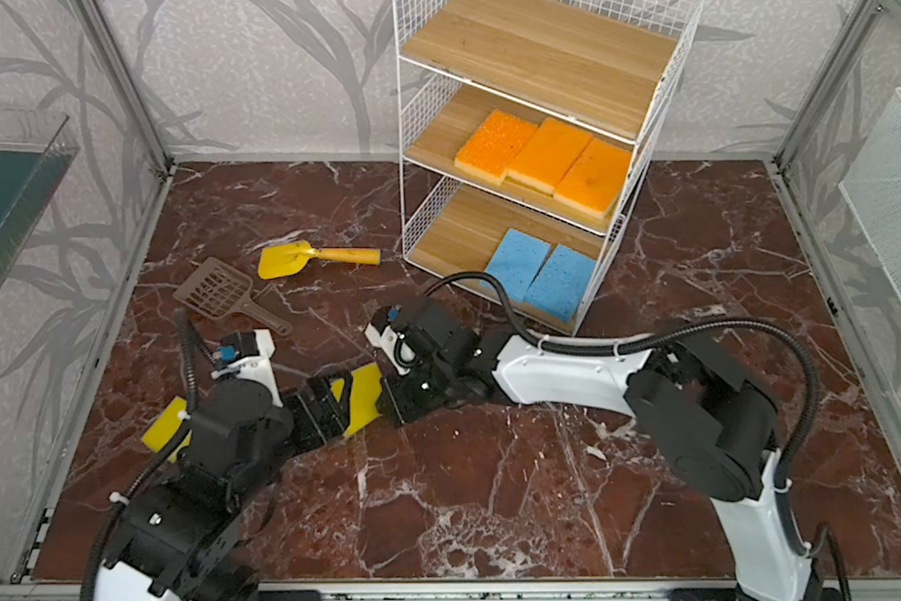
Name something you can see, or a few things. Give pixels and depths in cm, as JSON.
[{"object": "brown slotted litter scoop", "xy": [215, 287], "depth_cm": 105.4}, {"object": "yellow plastic scoop", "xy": [283, 258], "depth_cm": 107.7}]
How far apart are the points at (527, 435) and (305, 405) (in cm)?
35.8
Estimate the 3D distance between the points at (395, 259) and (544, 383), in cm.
49.2
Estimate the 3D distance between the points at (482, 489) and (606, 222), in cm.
38.5
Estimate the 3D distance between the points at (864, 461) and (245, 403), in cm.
81.5
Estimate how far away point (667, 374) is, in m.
0.527
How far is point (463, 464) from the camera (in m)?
0.879
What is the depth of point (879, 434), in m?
0.907
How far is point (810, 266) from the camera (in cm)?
110.5
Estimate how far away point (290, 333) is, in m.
0.985
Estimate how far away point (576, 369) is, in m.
0.600
